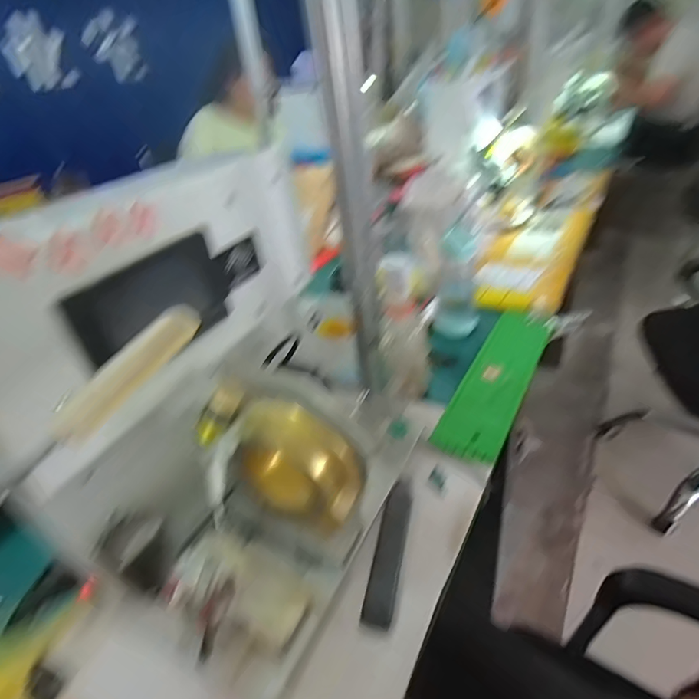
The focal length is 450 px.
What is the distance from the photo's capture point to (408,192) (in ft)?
3.650

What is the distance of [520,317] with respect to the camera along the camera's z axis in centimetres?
84.2

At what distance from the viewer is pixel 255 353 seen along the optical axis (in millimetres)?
531

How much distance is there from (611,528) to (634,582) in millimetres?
922

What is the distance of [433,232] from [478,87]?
390 millimetres

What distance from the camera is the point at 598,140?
74.97 inches

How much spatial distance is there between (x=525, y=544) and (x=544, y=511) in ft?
0.405

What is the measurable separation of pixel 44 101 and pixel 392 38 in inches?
61.38

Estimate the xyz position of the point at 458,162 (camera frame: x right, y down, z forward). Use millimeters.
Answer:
(269, -460, 1118)

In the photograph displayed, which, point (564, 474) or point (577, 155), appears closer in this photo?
point (564, 474)

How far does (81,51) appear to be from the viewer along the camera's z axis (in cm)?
210.3

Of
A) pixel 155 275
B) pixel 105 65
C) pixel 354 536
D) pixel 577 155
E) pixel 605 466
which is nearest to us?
pixel 155 275

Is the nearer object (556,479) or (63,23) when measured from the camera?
(556,479)

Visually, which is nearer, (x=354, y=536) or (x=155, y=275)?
(x=155, y=275)

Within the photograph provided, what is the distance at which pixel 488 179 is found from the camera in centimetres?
114.2

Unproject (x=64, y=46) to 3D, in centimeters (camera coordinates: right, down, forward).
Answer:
(-127.9, -136.2, 204.0)

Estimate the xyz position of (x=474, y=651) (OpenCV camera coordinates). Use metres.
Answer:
(0.149, 0.360, 0.541)

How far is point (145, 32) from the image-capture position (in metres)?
2.299

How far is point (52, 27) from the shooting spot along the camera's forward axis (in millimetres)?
1977

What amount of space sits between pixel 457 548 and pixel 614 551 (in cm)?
103.2

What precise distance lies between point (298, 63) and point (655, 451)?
1670 millimetres

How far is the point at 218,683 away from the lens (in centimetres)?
34.3

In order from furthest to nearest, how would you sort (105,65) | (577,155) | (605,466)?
(105,65)
(577,155)
(605,466)
